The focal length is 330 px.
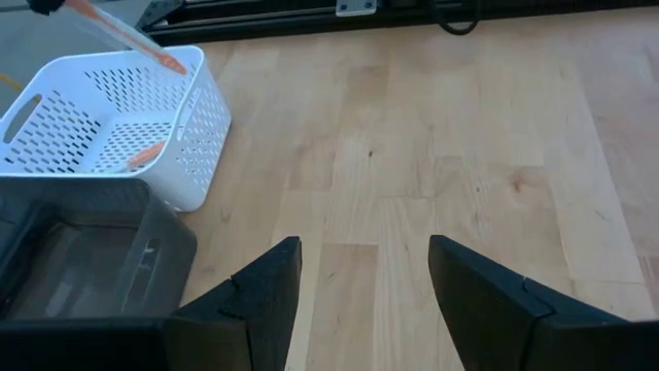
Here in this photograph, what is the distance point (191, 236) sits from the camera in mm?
299

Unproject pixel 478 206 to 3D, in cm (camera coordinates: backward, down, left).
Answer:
(-27.8, 1.5, -12.2)

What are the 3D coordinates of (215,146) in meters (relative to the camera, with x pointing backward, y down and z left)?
(-0.341, -0.043, 0.119)

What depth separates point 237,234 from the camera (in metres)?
0.31

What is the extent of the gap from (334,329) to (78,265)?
261 mm

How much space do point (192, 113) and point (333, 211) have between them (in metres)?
0.15

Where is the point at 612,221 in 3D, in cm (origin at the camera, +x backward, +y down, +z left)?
(-25.3, 2.5, -21.4)

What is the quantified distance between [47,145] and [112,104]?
0.09 meters

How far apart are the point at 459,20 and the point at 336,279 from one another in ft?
1.09

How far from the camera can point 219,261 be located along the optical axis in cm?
29.8

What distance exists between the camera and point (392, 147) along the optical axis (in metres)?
0.32

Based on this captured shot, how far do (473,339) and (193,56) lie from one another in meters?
0.34

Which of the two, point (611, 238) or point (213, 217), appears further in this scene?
point (213, 217)

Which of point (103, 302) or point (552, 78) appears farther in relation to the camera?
point (552, 78)

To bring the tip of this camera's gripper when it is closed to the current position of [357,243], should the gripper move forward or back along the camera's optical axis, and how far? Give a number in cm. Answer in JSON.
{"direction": "forward", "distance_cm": 17.3}

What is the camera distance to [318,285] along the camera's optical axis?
0.27m

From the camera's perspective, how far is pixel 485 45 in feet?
1.20

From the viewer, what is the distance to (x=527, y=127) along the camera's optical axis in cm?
30.6

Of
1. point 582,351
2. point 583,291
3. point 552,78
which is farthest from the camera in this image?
point 552,78

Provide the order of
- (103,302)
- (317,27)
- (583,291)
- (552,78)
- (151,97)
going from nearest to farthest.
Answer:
(583,291) → (103,302) → (552,78) → (151,97) → (317,27)

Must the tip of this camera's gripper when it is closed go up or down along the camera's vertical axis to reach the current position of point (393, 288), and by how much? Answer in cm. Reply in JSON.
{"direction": "down", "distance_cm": 5.8}

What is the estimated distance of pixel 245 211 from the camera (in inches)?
12.55

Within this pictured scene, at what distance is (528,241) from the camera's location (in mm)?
257

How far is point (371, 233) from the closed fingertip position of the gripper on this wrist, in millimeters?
178

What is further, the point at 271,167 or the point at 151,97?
the point at 151,97

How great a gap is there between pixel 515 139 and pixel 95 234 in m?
0.42

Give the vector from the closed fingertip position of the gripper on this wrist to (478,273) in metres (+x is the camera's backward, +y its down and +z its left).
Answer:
(0.032, 0.001, -0.024)
